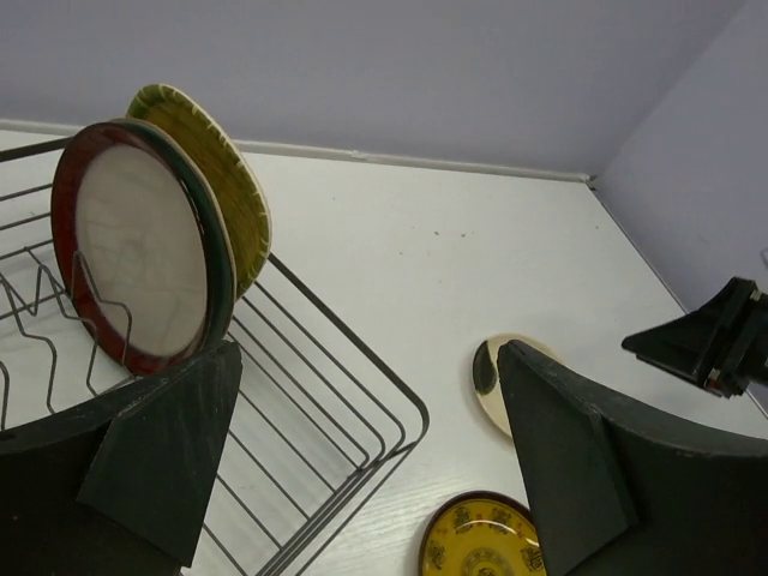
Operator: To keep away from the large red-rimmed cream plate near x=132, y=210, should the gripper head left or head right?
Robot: right
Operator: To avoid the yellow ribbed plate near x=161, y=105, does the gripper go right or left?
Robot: right
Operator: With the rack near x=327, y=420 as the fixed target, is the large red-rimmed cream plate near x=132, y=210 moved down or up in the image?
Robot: down
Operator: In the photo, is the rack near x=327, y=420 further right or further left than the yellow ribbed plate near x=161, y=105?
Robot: right
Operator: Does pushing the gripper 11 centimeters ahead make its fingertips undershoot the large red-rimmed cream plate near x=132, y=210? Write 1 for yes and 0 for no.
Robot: 1
